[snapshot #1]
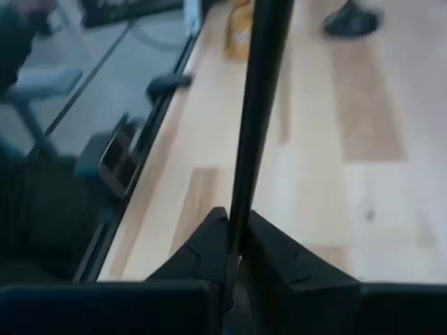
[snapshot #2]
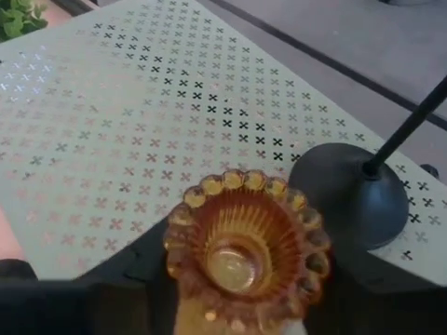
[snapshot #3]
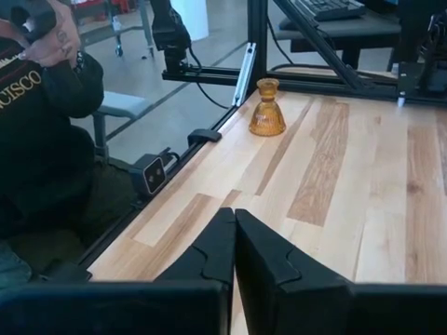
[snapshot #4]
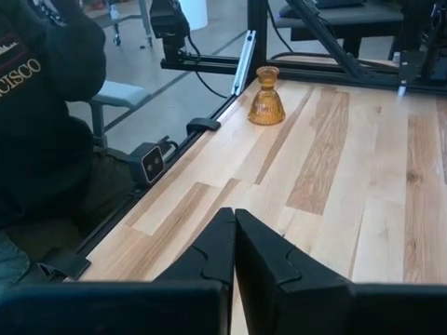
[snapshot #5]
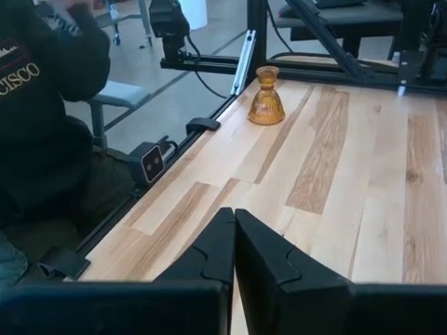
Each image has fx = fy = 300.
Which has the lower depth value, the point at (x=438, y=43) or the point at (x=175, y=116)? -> The point at (x=438, y=43)
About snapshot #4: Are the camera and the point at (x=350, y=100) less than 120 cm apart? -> Yes
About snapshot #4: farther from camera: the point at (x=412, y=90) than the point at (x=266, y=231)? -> Yes
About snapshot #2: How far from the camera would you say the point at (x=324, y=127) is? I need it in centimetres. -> About 21.3 cm
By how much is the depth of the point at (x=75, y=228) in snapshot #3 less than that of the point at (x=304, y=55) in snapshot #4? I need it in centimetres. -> 17.6 cm
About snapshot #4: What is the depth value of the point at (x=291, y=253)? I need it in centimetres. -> About 7.2 cm
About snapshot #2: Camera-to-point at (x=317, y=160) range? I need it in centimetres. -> About 17.9 cm
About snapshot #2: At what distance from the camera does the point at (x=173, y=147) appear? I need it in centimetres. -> About 19.1 cm
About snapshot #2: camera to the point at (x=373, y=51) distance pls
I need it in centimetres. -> About 188.3 cm
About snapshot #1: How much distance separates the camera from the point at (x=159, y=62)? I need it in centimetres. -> About 47.5 cm
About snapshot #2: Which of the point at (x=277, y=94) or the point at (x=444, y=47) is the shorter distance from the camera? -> The point at (x=277, y=94)
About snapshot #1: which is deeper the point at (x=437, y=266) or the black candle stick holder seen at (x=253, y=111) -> The point at (x=437, y=266)
